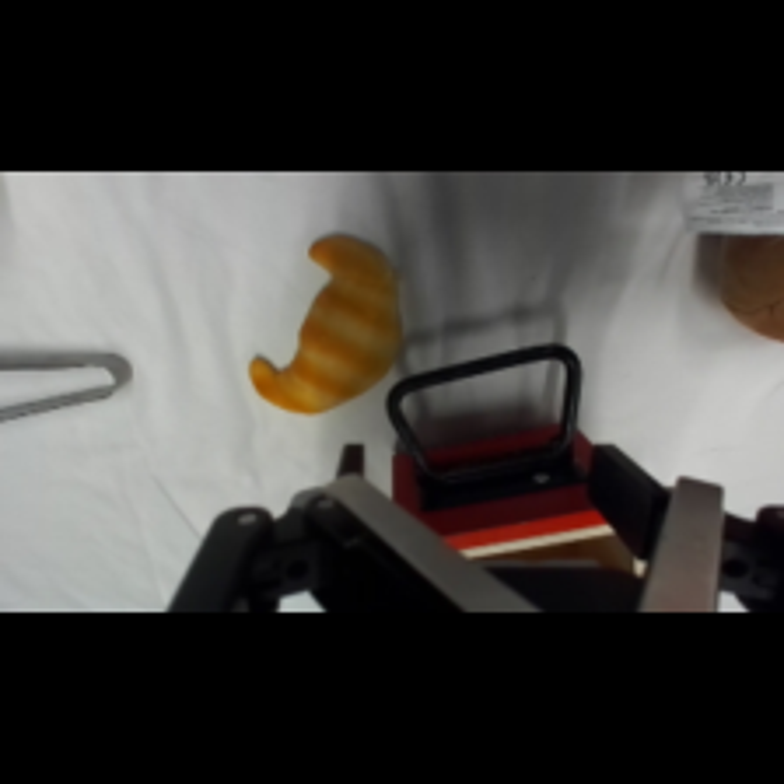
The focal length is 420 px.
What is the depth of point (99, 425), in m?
0.272
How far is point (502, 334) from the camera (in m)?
0.251
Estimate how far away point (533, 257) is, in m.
0.234
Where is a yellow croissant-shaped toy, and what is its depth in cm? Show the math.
Pixel: (351, 334)
Endpoints: (297, 412), (379, 253)
Size in the image = sqrt((379 - 297)**2 + (412 - 253)**2) = 179 px
Physical size ~ 10.1 cm
Distance from the camera = focal length * physical size / size in the image = 420 * 10.1 / 179 = 23.7 cm
